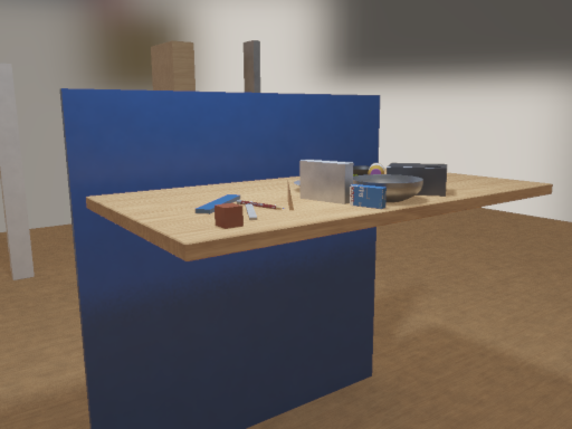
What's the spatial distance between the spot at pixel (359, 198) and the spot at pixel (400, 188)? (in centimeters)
9.2
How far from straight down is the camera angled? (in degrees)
79
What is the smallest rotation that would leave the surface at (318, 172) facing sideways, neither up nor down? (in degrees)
0
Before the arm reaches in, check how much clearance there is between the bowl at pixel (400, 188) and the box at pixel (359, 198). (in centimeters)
1.3
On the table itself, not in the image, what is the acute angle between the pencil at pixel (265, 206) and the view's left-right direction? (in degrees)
40
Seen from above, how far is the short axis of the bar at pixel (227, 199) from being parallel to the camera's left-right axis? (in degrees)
14
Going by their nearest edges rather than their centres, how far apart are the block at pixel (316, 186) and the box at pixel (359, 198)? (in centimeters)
1.5
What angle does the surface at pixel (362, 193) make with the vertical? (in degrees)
0
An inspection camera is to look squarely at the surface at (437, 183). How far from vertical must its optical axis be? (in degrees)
90
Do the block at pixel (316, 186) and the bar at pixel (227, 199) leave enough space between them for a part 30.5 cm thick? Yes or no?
no
